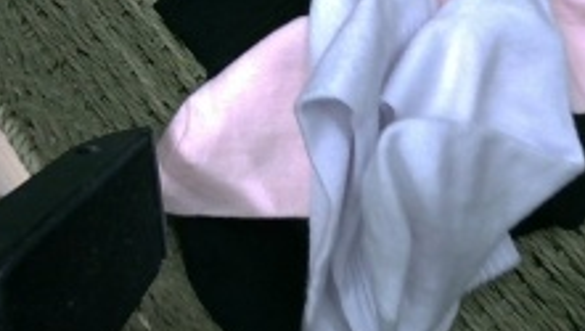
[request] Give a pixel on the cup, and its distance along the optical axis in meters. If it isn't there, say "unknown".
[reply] unknown
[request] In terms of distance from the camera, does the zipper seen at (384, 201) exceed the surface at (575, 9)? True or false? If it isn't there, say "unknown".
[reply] unknown
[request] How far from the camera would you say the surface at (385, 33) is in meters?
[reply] 0.181 m.
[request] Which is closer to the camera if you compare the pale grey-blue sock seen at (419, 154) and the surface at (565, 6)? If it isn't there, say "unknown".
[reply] The pale grey-blue sock seen at (419, 154).
